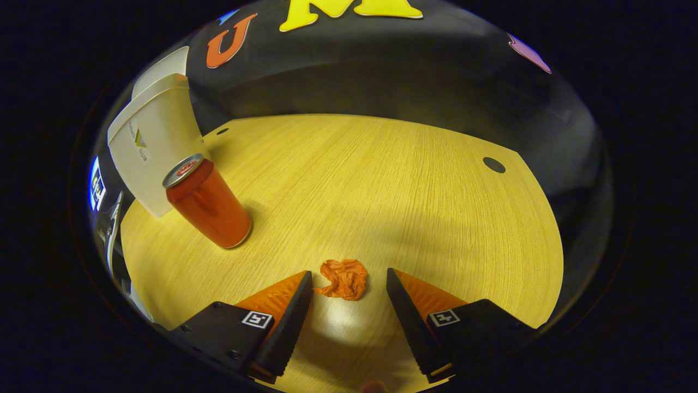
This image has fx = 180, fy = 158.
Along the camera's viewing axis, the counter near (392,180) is 9 in out.
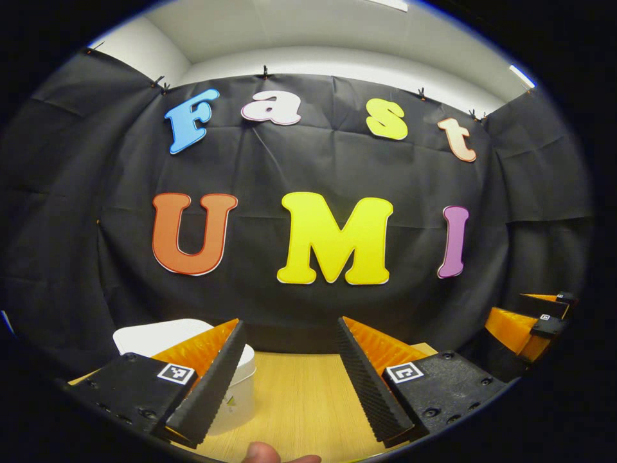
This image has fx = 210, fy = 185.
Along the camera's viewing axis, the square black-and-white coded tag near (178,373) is 2 in out.
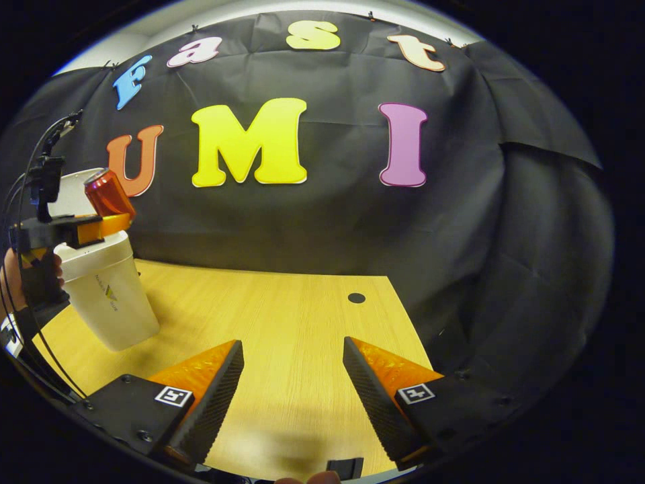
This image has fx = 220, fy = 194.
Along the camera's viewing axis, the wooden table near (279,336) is 18 in out.
